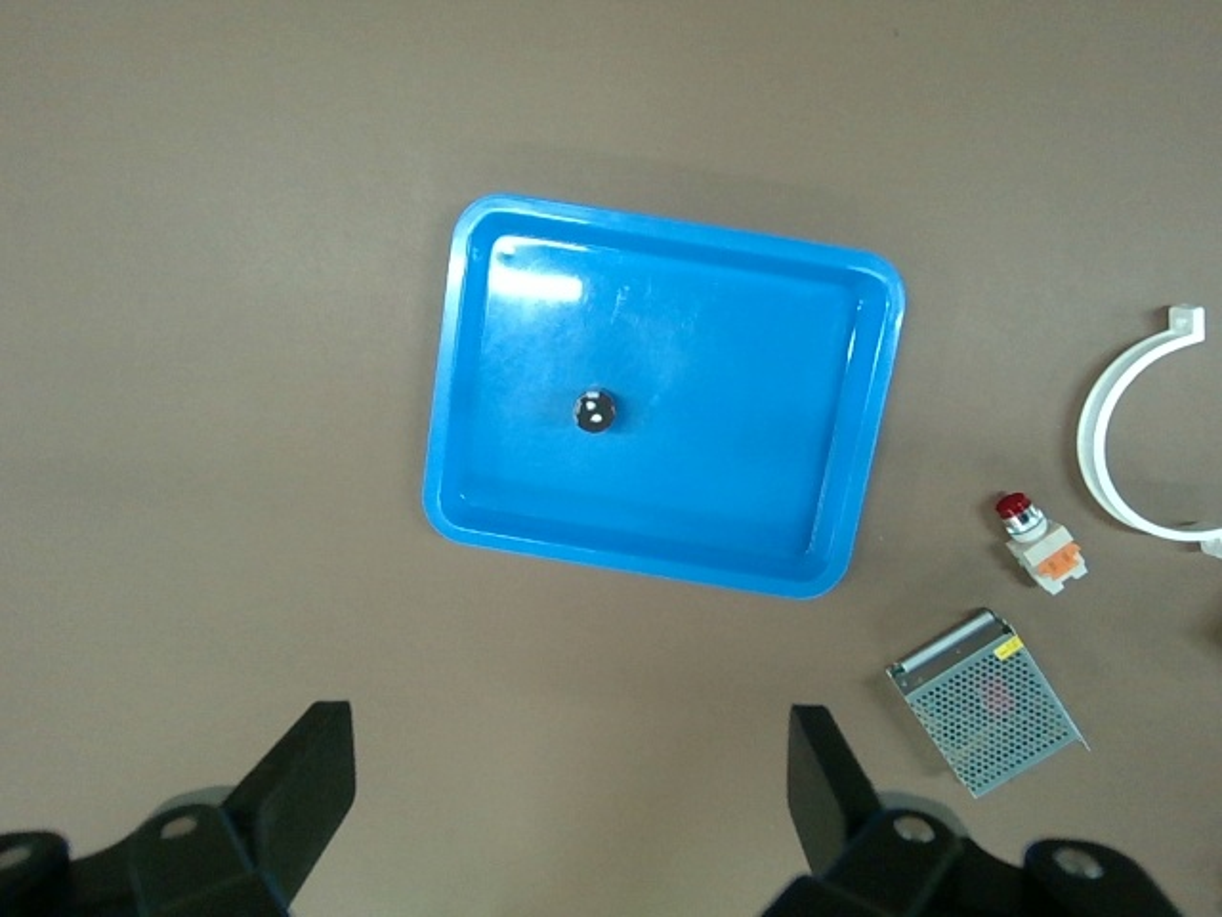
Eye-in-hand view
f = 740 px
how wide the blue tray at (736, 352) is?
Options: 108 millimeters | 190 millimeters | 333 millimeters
333 millimeters
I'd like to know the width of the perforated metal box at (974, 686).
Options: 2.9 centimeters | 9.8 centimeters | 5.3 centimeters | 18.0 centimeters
9.8 centimeters
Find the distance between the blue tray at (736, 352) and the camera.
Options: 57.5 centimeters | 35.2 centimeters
57.5 centimeters
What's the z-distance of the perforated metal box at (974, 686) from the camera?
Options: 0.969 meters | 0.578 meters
0.578 meters
